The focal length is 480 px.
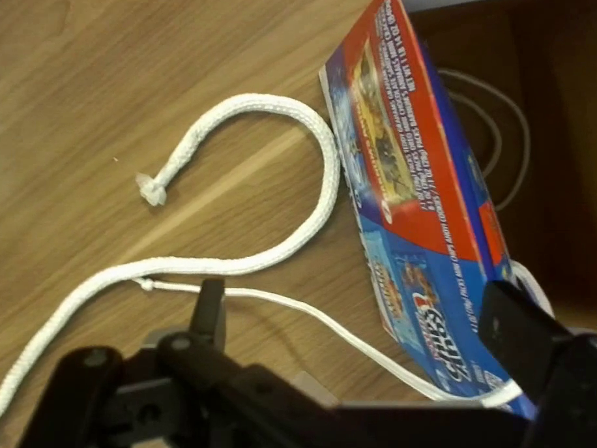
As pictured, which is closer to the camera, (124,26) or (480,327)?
(480,327)

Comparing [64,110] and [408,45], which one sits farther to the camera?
[64,110]

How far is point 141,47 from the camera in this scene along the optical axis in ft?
1.264

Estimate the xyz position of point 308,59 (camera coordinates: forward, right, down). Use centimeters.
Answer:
(40.2, 0.8, -13.8)

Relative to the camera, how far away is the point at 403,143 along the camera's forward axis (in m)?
0.229

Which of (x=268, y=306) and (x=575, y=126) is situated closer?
(x=575, y=126)

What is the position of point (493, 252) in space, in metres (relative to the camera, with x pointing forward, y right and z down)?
(0.215, 0.084, 0.013)

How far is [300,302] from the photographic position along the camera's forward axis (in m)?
0.438

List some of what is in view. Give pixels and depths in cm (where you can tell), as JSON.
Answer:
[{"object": "box wall", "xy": [419, 156], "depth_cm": 21.8}, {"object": "thin white rope", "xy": [302, 309]}, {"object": "thicker white rope", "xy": [330, 176]}]

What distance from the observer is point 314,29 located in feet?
1.308

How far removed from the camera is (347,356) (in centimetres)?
45.4

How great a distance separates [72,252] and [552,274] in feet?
1.419

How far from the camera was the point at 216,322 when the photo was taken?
126 millimetres

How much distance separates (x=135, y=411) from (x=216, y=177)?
1.033 ft

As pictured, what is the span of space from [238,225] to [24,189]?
186mm

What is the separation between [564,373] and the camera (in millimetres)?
102

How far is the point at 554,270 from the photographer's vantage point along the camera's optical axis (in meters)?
0.452

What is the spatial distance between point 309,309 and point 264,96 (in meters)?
0.193
